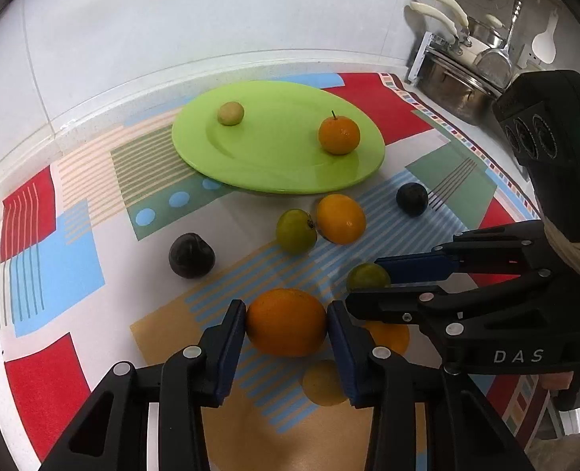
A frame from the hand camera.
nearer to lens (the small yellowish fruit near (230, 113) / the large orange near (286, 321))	The large orange.
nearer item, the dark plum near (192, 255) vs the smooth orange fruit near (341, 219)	The dark plum.
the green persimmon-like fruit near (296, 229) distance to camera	15.0 centimetres.
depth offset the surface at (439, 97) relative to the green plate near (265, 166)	23.0 centimetres.
